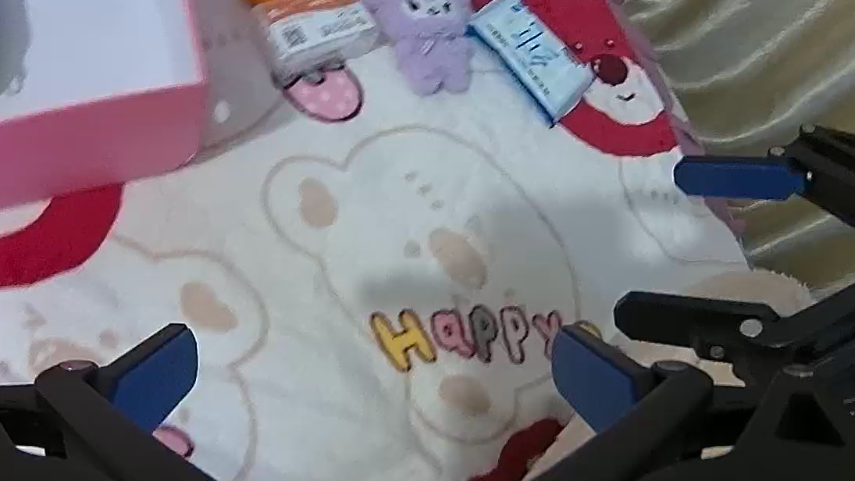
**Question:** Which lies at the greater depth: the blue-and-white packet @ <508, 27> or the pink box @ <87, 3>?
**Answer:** Probably the blue-and-white packet.

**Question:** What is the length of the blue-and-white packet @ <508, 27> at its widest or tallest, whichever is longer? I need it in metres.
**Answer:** It measures roughly 0.122 metres.

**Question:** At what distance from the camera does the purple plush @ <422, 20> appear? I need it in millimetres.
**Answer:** The camera is 463 millimetres from the purple plush @ <422, 20>.

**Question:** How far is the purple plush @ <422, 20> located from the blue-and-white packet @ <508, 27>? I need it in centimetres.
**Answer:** It's about 9.3 centimetres.

